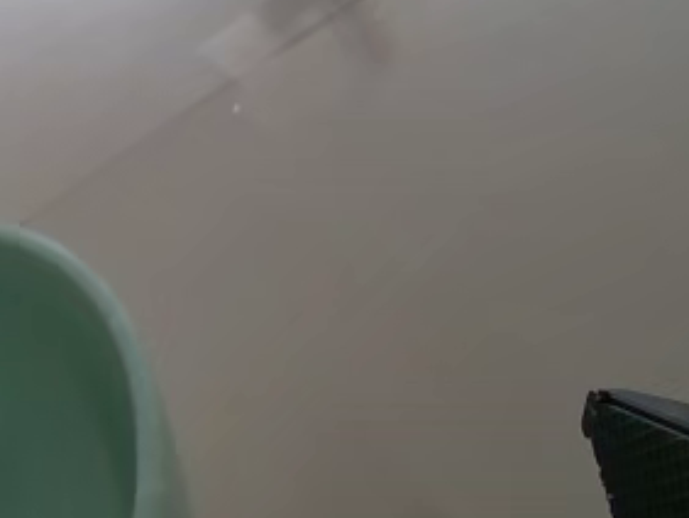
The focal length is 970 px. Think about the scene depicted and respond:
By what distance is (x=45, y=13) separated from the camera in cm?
33.5

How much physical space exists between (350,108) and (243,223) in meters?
0.04

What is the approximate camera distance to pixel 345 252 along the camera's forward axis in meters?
0.20

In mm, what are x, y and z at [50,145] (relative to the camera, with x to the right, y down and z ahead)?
(-85, -34, 274)

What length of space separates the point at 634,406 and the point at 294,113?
15.8 centimetres

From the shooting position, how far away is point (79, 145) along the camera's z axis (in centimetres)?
26.8

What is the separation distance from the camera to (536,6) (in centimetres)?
23.9

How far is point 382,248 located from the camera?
7.90 inches

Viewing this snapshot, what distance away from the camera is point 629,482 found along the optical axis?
10.0 cm

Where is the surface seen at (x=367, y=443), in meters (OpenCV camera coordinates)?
(0.004, 0.031, 0.165)

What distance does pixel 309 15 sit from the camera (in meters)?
0.27

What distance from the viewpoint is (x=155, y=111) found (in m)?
0.27

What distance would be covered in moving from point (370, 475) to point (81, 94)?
17.5 cm

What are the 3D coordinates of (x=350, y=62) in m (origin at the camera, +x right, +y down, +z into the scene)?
(0.001, -0.049, 0.250)

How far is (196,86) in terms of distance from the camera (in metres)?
0.27
